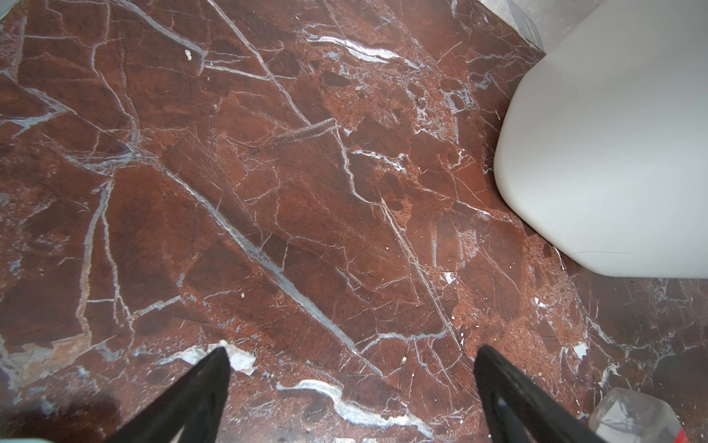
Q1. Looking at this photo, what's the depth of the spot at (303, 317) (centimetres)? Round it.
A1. 18 centimetres

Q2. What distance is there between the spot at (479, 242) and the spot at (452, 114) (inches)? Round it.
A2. 5 inches

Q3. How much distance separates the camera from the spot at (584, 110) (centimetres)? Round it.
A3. 19 centimetres

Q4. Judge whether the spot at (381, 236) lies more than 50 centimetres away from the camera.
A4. no

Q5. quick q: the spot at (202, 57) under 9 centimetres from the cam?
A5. no

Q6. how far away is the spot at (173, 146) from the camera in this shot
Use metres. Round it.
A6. 0.18 metres

